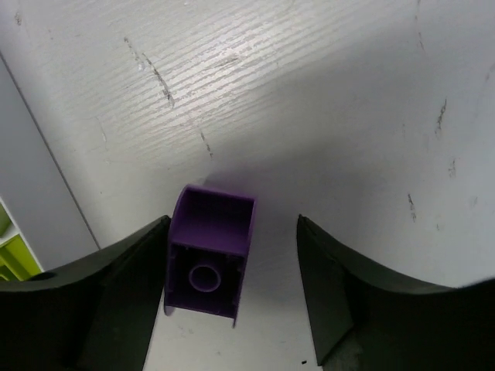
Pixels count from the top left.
1. Planning a pinch grasp: is the small purple brick at pixel x=207, y=267 narrower than the 56 mm finger gap?
yes
2. How far does the worktop at pixel x=325, y=93 lie from the point of view of this shot? Roughly is fine.
135 mm
3. Give an estimate of the overall length of the small purple brick at pixel x=207, y=267. Roughly is fine.
54 mm
4. I need the actual distance from the worktop at pixel x=325, y=93 to the small purple brick at pixel x=207, y=267, not the on-screen one. Roughly is fine.
91 mm
